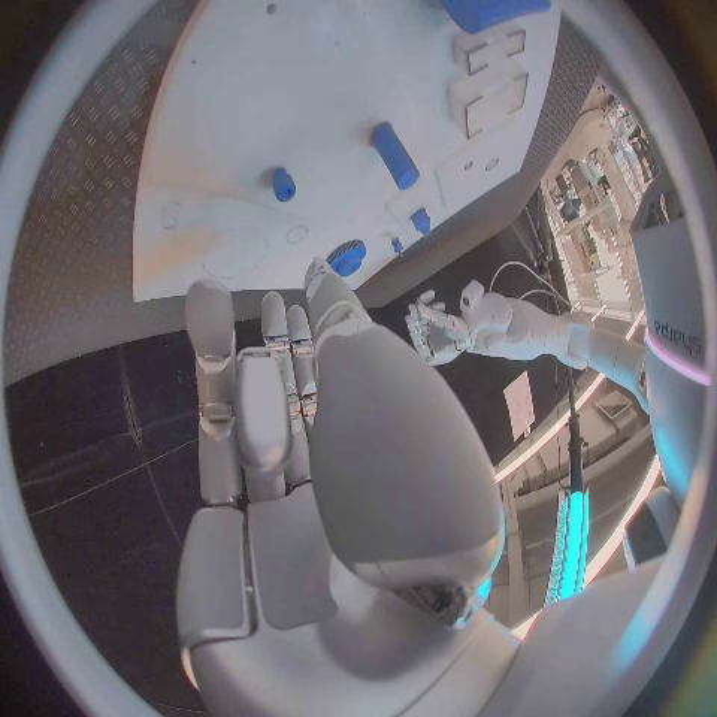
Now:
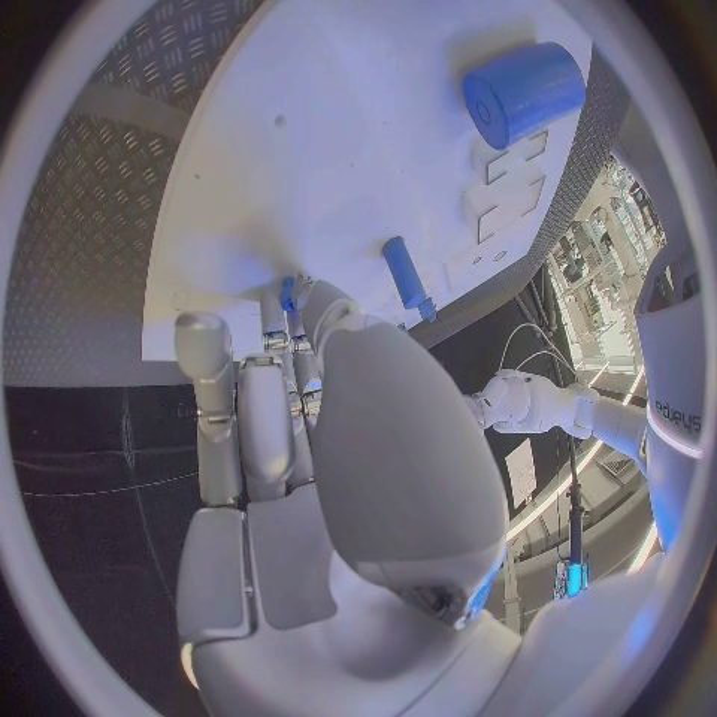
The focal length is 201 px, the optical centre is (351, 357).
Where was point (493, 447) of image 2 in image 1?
[493, 379]
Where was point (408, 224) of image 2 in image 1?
[395, 112]
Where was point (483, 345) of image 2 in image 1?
[479, 274]
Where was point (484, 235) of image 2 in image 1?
[473, 129]
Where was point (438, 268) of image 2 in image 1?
[429, 171]
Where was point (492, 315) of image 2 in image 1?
[487, 244]
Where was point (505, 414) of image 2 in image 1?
[505, 330]
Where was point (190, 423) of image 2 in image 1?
[192, 387]
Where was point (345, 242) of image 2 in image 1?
[334, 134]
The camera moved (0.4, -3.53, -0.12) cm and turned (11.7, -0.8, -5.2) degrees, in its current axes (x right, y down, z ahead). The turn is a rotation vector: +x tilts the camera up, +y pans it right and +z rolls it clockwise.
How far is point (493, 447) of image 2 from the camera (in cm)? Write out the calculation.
Match in image 1: (493, 379)
Lens distortion: too large to triangulate
Depth by eye: about 91.4 cm
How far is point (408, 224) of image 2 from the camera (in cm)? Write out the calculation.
Match in image 1: (395, 112)
Lens distortion: too large to triangulate
Depth by eye: about 13.0 cm
